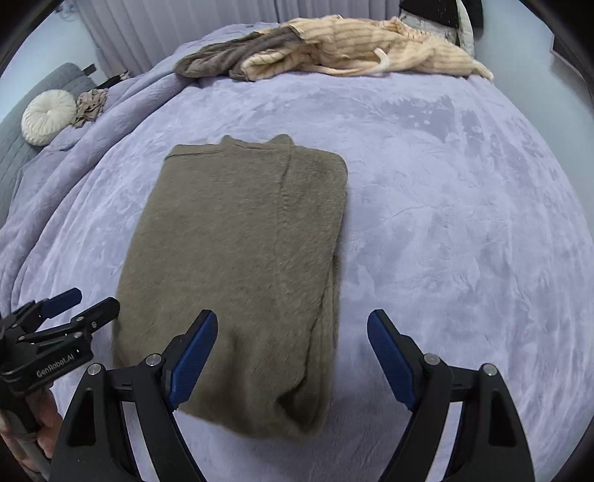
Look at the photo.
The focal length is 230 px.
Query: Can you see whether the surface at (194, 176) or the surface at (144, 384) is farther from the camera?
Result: the surface at (194, 176)
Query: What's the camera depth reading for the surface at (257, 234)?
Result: about 0.180 m
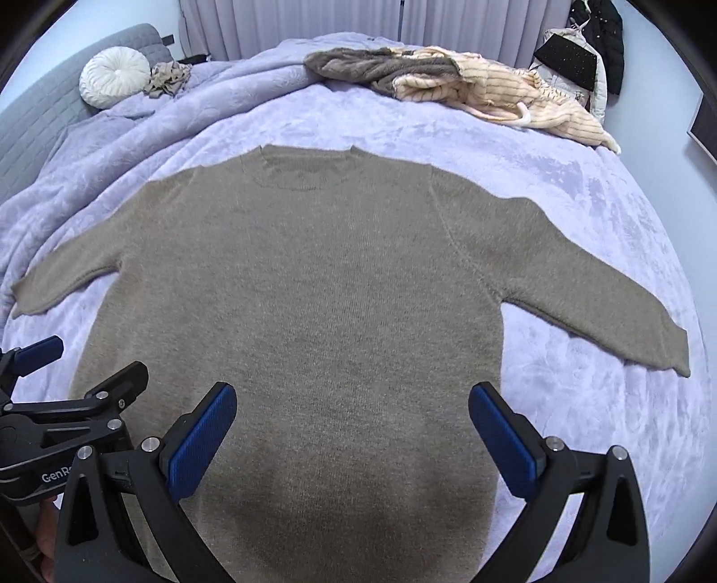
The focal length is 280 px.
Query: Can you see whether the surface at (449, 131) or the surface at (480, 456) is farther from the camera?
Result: the surface at (449, 131)
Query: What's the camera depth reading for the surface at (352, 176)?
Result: about 0.309 m
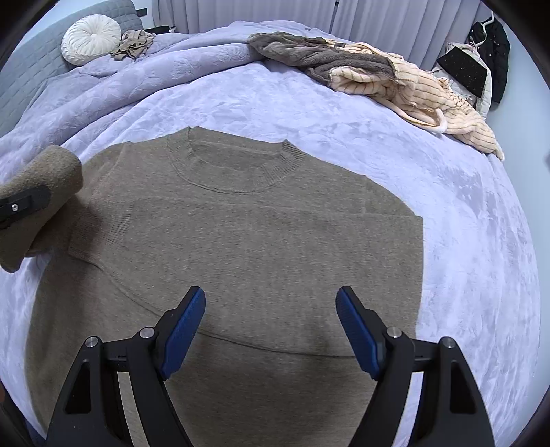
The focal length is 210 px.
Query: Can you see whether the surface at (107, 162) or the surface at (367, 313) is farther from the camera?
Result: the surface at (107, 162)
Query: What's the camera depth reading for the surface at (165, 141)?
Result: about 0.245 m
